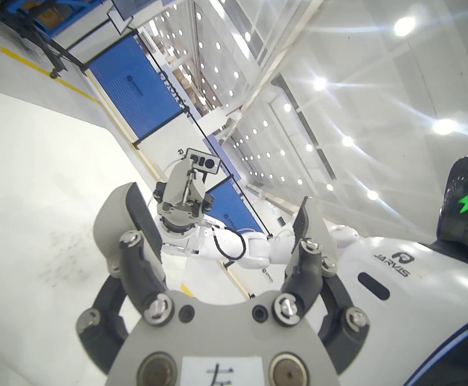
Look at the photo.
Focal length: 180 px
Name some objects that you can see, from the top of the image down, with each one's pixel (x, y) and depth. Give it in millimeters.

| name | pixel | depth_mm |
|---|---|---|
| blue partition panel | [124, 71] | 2713 |
| ceiling light | [320, 83] | 3765 |
| ceiling light | [347, 141] | 4013 |
| ceiling light | [372, 195] | 4240 |
| blue partition panel | [228, 207] | 3389 |

